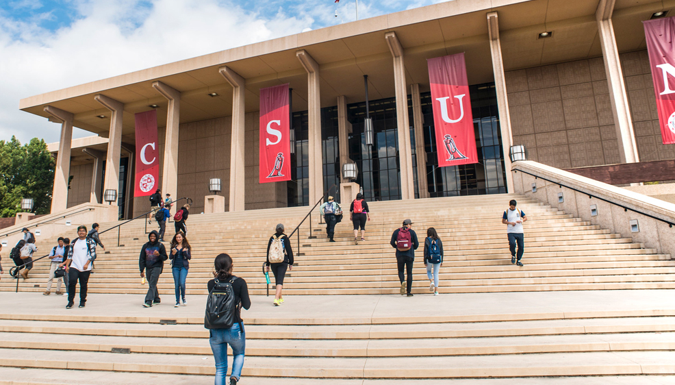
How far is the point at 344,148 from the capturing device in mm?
24469

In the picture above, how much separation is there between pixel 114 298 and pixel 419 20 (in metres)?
16.3

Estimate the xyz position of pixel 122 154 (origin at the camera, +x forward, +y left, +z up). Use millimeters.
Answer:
(34635, 18608, 3297)

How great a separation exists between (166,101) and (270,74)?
7219 mm

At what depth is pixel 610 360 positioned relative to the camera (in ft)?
14.4

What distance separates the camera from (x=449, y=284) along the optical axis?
8641 millimetres

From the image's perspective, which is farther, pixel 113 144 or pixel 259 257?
pixel 113 144

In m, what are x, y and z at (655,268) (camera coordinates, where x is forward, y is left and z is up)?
(8.41, -6.40, -1.53)

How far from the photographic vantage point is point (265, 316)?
626cm

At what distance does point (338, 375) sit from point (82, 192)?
39761 mm

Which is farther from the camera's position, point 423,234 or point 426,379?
point 423,234

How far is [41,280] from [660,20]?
24.8 m

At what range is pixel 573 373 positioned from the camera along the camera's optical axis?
13.6ft

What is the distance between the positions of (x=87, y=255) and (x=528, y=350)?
7.70 metres

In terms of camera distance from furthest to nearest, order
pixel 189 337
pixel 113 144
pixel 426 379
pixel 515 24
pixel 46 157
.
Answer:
pixel 46 157 → pixel 113 144 → pixel 515 24 → pixel 189 337 → pixel 426 379

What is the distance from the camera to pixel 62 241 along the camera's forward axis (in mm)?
10493

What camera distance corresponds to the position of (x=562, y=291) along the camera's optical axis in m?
7.80

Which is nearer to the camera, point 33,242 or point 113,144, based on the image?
point 33,242

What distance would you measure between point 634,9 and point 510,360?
65.6 feet

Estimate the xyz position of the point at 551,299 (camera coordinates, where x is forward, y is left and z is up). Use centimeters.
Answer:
(683, -353, -177)

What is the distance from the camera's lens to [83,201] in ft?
119

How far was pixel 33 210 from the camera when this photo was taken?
29568 millimetres

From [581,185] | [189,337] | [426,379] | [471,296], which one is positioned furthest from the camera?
[581,185]
